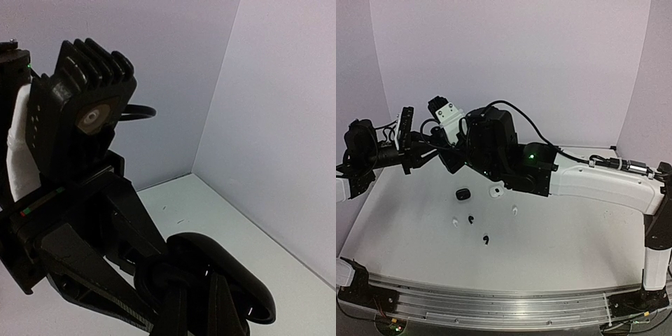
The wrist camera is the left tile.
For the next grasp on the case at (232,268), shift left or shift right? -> Right
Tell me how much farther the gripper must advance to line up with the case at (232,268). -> Approx. 1.0 centimeters
